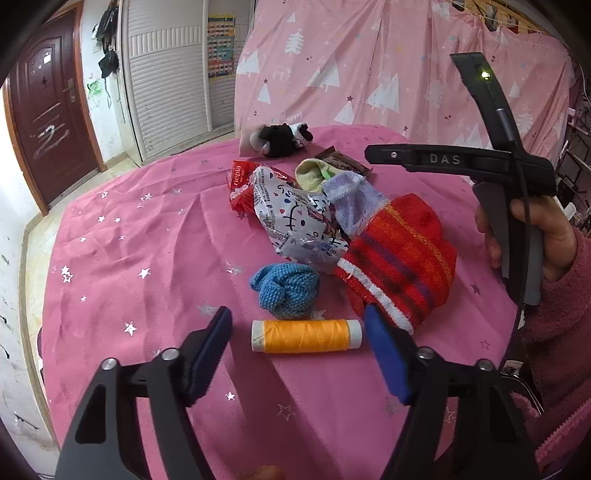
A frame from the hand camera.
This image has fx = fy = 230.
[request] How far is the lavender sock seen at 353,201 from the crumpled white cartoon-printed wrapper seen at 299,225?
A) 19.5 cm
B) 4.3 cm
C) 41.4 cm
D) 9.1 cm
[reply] B
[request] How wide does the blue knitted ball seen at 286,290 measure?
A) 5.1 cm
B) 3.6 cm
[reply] B
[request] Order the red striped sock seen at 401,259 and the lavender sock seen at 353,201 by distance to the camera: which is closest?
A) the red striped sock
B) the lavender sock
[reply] A
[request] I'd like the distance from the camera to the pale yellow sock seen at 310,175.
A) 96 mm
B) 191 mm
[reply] B
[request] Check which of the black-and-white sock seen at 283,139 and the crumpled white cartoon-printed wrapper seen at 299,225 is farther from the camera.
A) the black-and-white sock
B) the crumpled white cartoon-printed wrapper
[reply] A
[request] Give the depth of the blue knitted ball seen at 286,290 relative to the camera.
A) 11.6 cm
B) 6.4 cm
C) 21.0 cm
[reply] A
